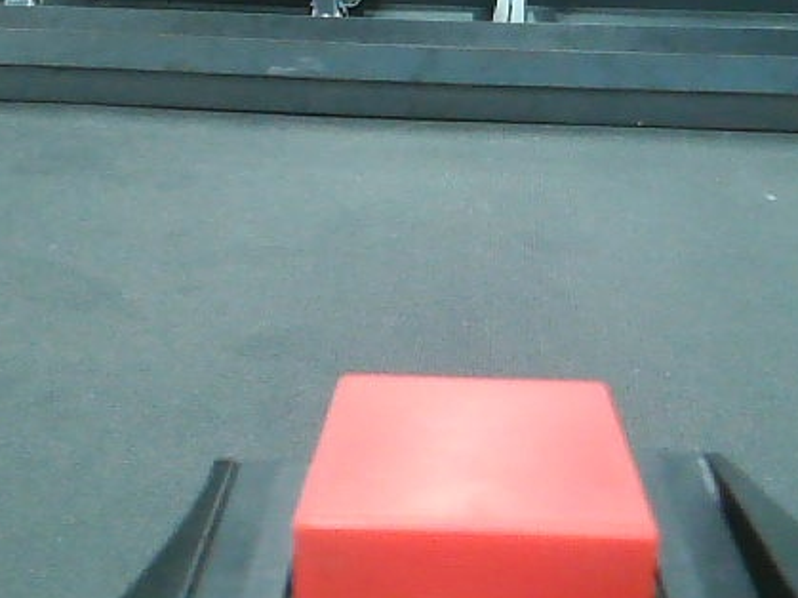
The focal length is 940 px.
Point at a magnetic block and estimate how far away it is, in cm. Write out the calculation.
Pixel: (477, 534)
Edge pixels: (294, 563), (656, 563)
Size in the image = 656 - 294 = 362 px
Real size: about 3.5 cm
Depth = focal length * real size / size in the image = 940 * 3.5 / 362 = 9.1 cm
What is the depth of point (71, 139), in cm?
91.0
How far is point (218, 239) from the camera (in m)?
0.727
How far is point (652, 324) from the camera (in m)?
0.624
